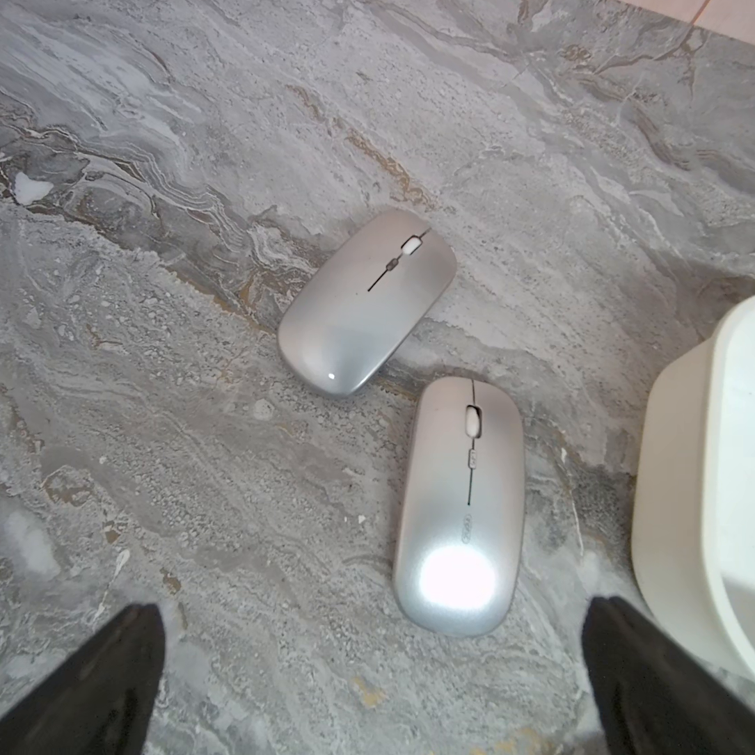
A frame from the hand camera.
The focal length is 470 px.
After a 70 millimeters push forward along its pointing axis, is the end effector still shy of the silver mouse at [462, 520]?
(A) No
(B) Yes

B

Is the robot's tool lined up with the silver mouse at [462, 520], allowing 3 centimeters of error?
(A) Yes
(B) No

B

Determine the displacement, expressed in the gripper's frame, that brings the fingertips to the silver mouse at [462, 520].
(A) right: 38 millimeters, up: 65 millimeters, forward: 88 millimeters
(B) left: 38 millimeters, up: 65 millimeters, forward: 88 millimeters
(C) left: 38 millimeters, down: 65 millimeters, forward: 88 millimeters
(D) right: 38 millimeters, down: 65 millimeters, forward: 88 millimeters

D

